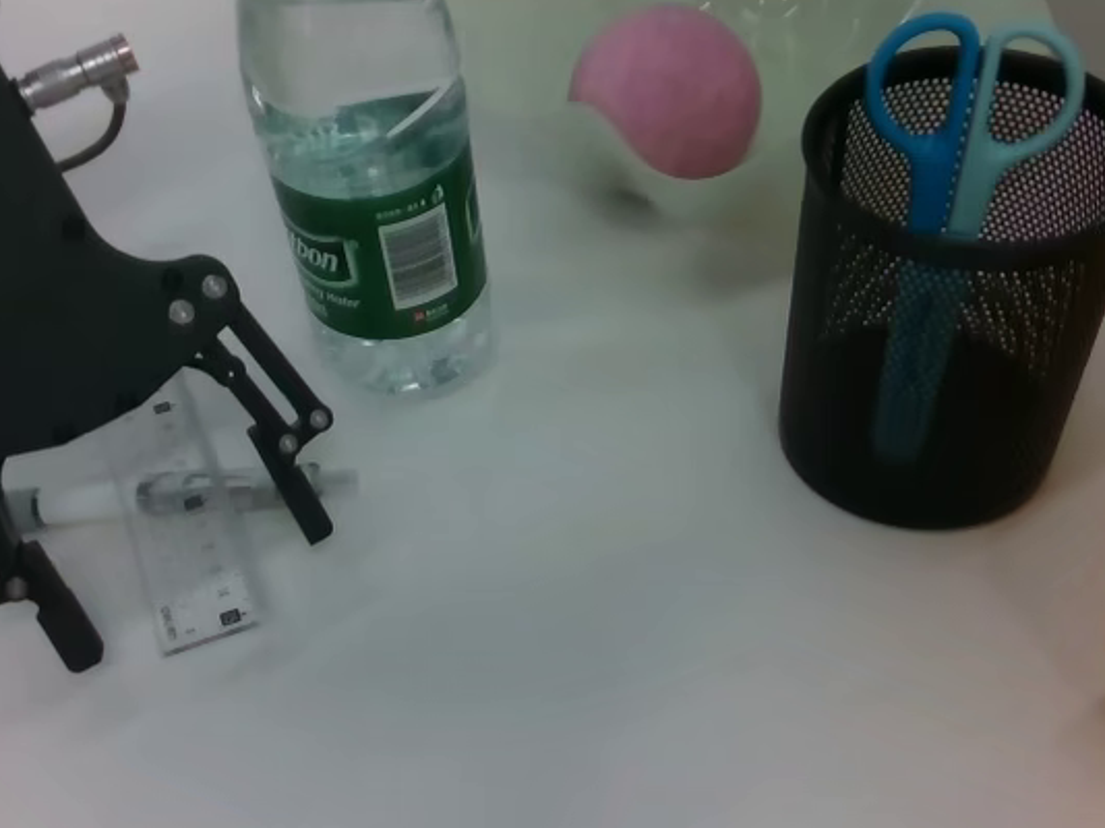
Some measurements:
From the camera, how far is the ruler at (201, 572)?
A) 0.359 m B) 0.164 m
A
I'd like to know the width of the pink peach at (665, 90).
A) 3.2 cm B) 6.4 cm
B
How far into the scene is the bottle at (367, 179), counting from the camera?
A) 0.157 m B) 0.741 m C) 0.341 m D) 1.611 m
C
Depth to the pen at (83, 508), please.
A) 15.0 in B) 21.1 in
A
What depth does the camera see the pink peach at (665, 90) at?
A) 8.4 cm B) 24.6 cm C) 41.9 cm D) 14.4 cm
C
